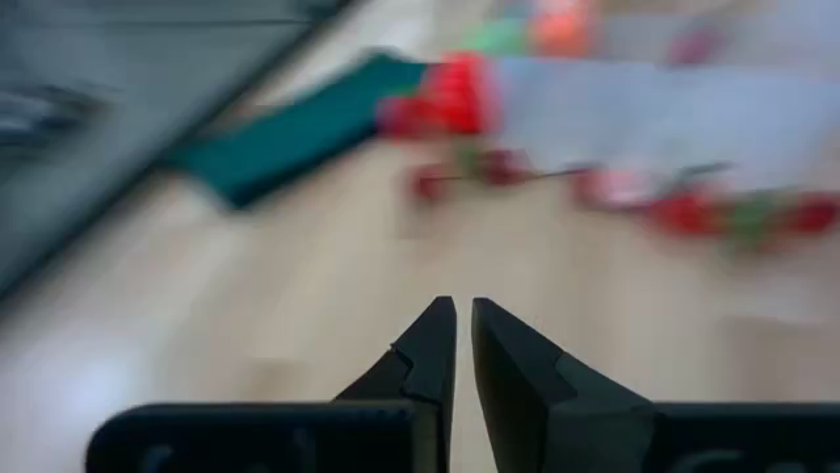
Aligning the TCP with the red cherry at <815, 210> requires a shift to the right.
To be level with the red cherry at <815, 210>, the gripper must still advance 3.9 in.
